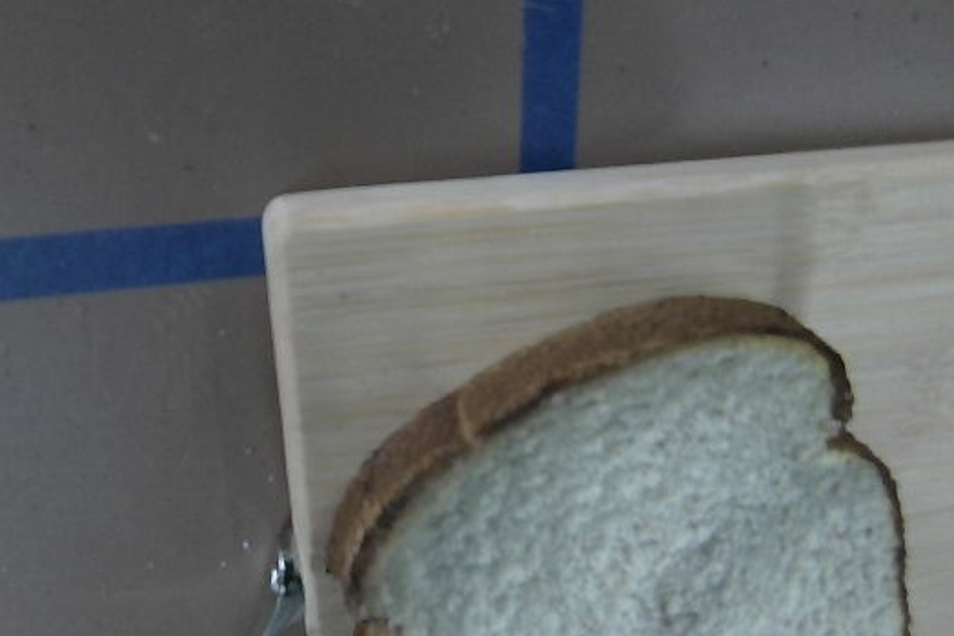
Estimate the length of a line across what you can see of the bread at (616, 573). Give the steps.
True size ≈ 10.1 cm
Opposite edges: (357, 621), (899, 521)
Size in pixels = √((899 - 357)² + (621 - 521)²) = 551 px
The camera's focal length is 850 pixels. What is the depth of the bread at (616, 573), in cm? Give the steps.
Depth = focal length · true size / size in pixels = 850 · 10.1 / 551 = 15.6 cm
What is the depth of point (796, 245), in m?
0.144
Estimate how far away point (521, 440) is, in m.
0.133
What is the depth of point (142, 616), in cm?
16.3
